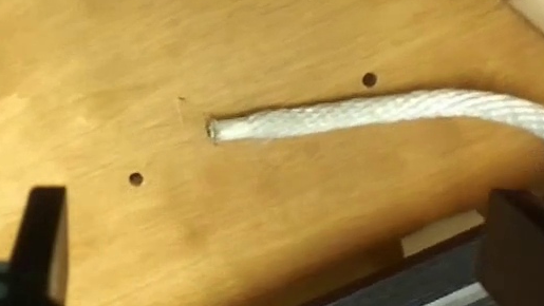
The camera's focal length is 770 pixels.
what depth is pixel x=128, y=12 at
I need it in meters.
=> 0.469 meters
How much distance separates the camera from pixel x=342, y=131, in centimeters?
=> 51.4 centimeters
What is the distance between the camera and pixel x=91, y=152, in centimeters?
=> 49.0 centimeters
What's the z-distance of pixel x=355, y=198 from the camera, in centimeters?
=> 53.1 centimeters
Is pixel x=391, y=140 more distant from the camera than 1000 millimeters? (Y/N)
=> N
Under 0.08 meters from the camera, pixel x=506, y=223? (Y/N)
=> N
